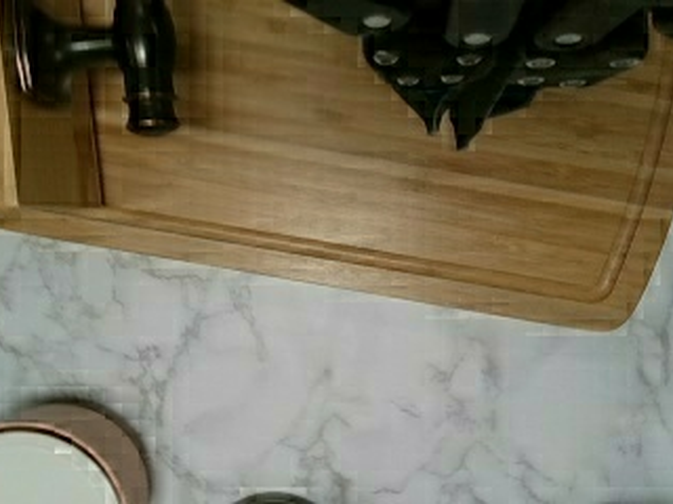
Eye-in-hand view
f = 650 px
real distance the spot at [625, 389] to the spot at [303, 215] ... 21.3 cm.
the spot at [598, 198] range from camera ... 36.6 cm.
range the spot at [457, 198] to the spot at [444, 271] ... 4.3 cm.
